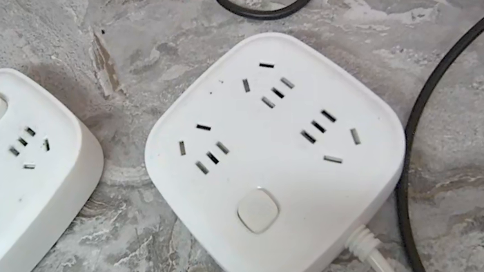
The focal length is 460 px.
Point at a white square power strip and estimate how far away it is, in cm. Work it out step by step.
Position in the image: (277, 143)
Edge pixels: (197, 240), (352, 76)
Apparent span = sqrt((352 - 197)^2 + (240 - 76)^2) = 226 px
True span: about 9.8 cm
Distance from the camera = focal length * true span / apparent span = 460 * 9.8 / 226 = 19.9 cm
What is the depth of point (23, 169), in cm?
24.1
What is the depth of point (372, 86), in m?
0.24
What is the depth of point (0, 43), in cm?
33.4
